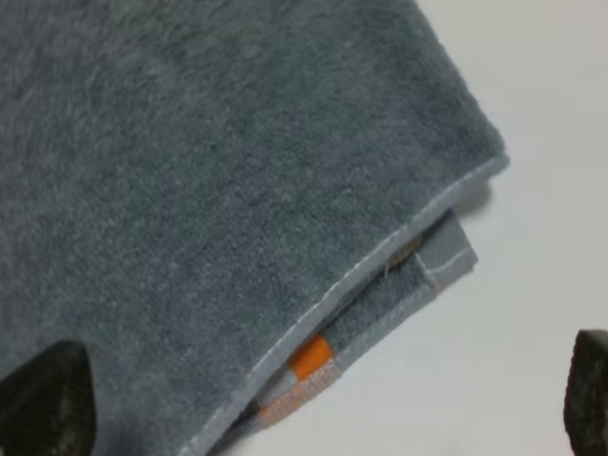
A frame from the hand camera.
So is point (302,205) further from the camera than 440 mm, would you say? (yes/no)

No

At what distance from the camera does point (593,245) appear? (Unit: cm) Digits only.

24.7

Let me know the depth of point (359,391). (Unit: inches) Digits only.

8.3

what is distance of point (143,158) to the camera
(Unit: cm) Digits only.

17.8

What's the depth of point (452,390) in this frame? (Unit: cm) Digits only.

22.4

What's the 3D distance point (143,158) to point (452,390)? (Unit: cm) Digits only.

13.4

